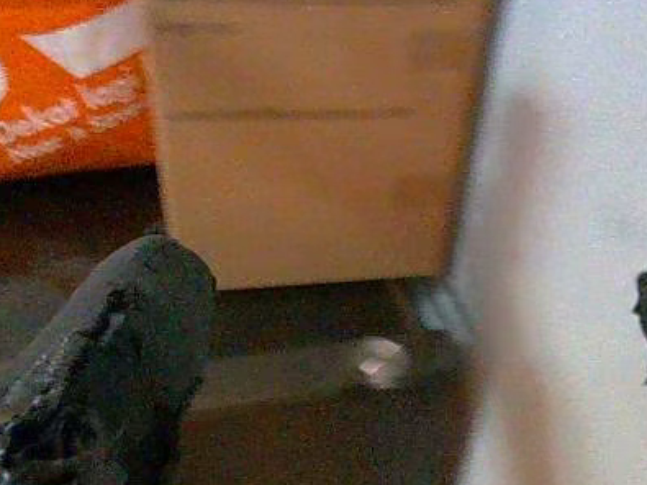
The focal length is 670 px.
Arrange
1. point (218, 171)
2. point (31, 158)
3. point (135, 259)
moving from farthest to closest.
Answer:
1. point (31, 158)
2. point (218, 171)
3. point (135, 259)

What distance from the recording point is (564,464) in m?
0.338

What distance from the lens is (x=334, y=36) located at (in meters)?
0.343

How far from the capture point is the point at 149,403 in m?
0.078

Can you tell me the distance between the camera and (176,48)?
0.339m

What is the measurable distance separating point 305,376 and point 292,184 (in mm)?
116

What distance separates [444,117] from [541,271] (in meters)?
0.109

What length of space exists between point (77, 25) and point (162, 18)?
140 millimetres

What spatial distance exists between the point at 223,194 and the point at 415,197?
0.120 m

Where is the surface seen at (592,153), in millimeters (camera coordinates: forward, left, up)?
(285, -120, 40)

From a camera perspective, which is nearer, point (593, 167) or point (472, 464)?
point (593, 167)

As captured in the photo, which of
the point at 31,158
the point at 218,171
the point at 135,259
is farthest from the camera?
the point at 31,158

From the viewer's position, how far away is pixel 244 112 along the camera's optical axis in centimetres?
36.5

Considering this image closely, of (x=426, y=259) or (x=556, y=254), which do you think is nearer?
(x=556, y=254)

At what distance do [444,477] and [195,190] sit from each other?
0.297 meters

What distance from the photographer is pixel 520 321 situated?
1.204 feet

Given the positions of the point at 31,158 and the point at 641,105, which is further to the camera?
the point at 31,158

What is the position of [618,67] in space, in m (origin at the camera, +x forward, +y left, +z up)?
(0.260, -0.121, 0.072)

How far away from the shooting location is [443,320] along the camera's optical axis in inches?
17.08

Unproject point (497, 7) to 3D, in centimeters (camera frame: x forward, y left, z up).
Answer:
(34.8, -9.5, 12.8)

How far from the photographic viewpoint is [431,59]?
1.178 ft

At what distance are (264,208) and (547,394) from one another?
19.7 cm

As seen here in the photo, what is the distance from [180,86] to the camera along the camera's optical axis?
352mm
